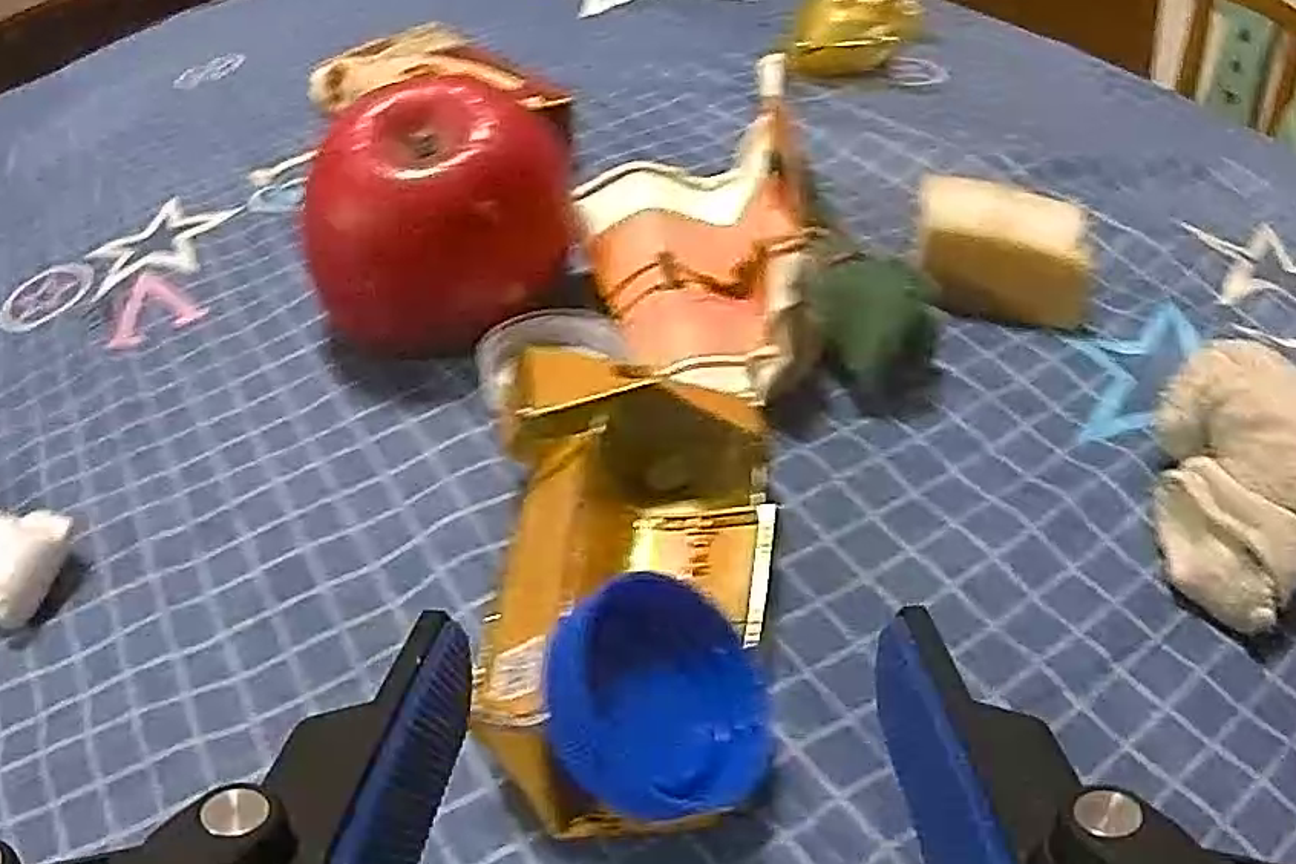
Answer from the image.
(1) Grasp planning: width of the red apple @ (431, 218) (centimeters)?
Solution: 7.1cm
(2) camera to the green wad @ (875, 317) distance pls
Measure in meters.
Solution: 0.216m
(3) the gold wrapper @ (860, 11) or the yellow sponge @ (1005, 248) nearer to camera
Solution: the yellow sponge
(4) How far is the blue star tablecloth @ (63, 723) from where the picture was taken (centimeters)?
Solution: 15.1cm
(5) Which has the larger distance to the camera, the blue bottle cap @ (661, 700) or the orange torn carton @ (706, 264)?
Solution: the orange torn carton
